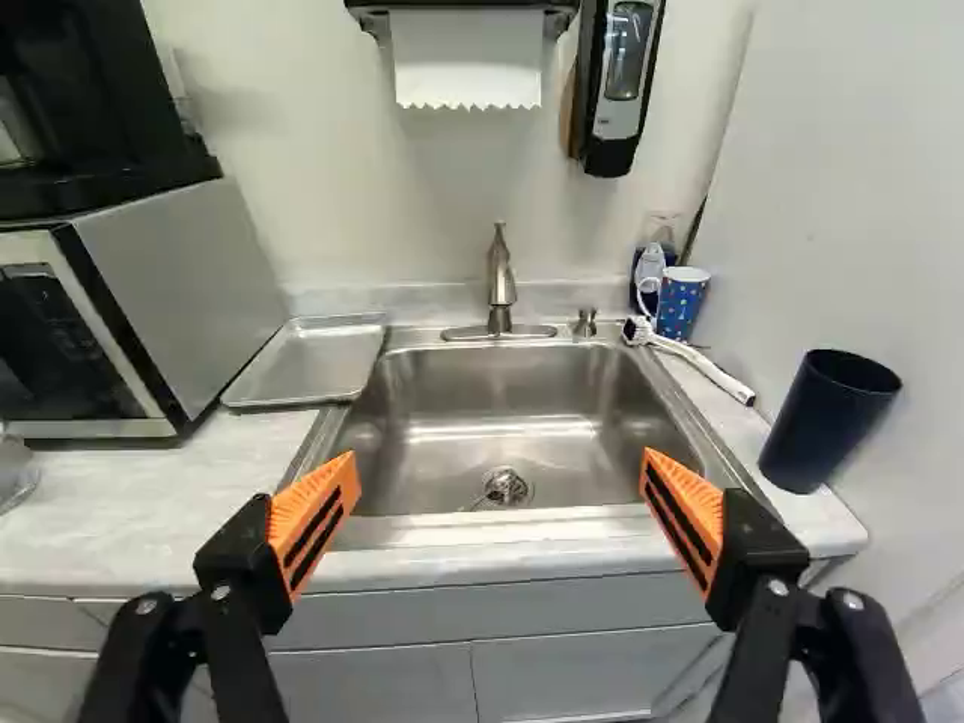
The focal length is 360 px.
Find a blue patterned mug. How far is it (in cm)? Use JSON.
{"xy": [684, 282], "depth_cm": 68.5}
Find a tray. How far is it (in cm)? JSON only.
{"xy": [320, 357], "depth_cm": 74.2}
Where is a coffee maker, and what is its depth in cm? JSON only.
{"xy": [95, 136], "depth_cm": 41.1}
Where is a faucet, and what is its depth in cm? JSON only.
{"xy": [500, 277], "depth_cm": 55.3}
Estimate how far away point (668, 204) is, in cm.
77.0
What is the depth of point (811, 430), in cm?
40.6
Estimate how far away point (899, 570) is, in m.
0.372
